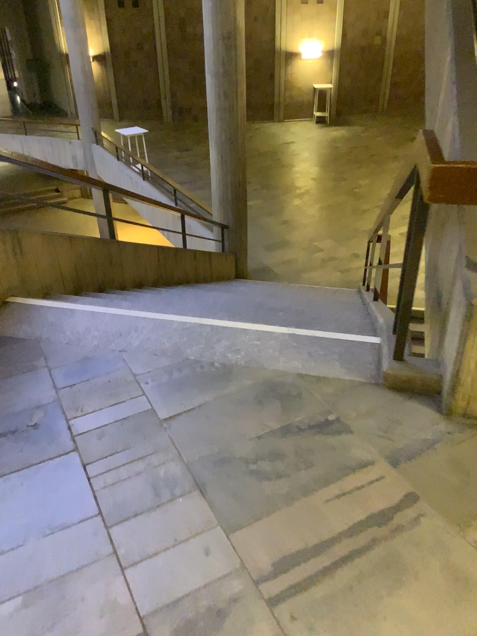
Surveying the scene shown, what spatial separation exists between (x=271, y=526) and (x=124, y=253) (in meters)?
2.93

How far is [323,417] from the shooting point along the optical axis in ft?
6.44

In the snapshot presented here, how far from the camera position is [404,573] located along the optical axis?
56.3 inches

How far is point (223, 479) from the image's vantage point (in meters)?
1.72

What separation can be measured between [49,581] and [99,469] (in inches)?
15.2

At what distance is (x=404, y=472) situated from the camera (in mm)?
1728

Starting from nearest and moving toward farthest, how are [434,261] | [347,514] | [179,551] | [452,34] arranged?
[179,551] < [347,514] < [434,261] < [452,34]

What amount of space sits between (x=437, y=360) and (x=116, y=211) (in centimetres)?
289

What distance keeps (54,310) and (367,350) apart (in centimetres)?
156

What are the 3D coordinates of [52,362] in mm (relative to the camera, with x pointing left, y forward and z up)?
(803, 2277, -224)

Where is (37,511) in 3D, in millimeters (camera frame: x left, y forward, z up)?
(616, 1615, -617)

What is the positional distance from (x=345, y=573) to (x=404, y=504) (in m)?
0.32

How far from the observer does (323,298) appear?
3830 millimetres

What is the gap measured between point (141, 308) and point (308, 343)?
3.22 ft

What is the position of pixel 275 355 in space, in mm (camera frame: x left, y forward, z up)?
(-167, 2287, -192)

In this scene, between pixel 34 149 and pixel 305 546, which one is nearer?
pixel 305 546

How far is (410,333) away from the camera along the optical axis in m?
2.35

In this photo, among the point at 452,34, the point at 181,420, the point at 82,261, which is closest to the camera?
the point at 181,420

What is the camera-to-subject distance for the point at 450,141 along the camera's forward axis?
7.97 feet

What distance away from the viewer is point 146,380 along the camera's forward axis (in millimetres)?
2162

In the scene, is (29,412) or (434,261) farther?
(434,261)

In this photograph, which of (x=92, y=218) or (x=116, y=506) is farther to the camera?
(x=92, y=218)

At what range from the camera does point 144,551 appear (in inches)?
59.0
